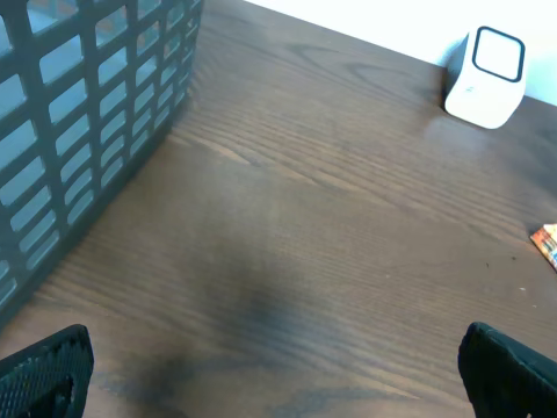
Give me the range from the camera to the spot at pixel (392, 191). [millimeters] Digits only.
404
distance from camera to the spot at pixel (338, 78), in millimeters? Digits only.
507
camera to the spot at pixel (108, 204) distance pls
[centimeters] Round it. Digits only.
30
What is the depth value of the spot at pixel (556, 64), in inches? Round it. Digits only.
23
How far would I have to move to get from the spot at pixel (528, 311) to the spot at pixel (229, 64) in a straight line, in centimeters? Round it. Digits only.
42
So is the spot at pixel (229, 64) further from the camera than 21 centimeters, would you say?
yep
